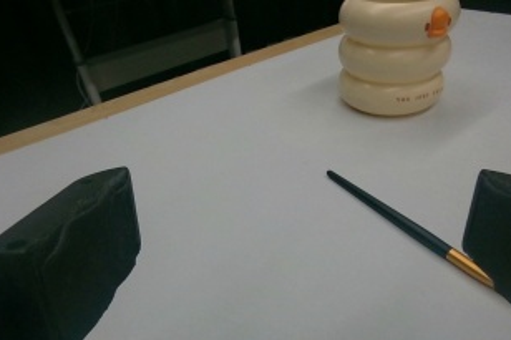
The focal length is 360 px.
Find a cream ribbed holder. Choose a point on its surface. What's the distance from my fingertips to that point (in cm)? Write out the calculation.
Where the fingertips would meet: pixel (309, 205), depth ≈ 11.2 cm
Cream ribbed holder: pixel (395, 42), depth ≈ 30.1 cm
Forward = object depth − fingertip depth = 30.1 − 11.2 = 18.9 cm
Right of the fingertips ≈ 9.0 cm
Down from the fingertips ≈ -13.4 cm
Total distance = √(forward² + right² + down²) = √(18.9² + 9.0² + (-13.4)²) = 24.9 cm
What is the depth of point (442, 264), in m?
0.209
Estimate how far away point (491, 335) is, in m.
0.172
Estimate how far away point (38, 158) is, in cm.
34.4
